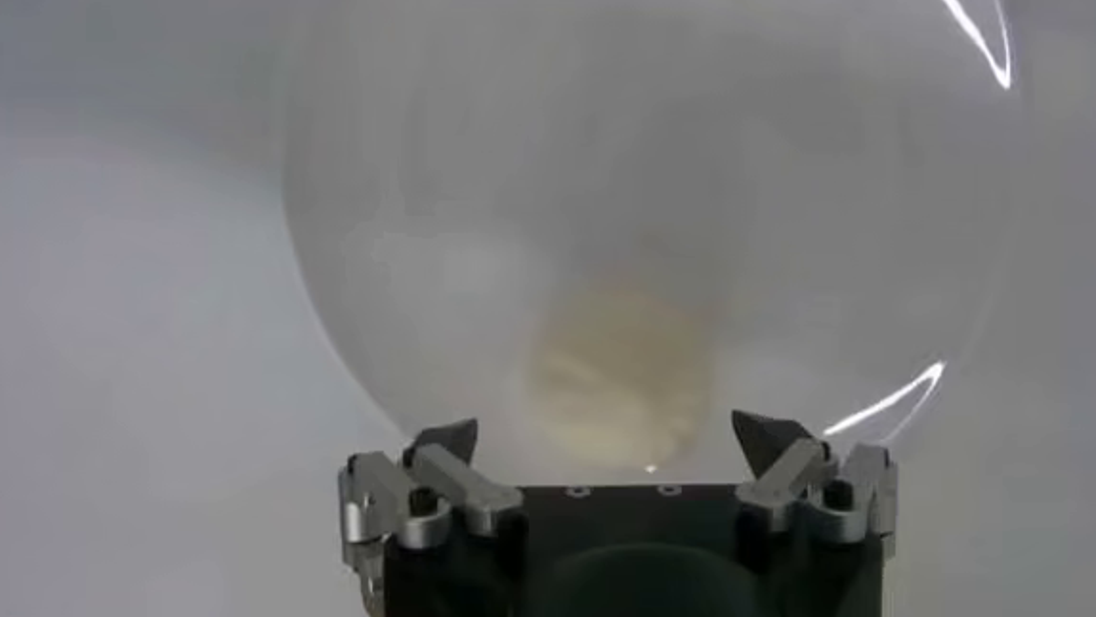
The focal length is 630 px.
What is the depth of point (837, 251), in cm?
28.9
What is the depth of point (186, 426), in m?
0.267
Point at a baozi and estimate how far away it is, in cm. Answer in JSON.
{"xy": [617, 375], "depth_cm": 28.4}
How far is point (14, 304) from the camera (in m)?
0.254
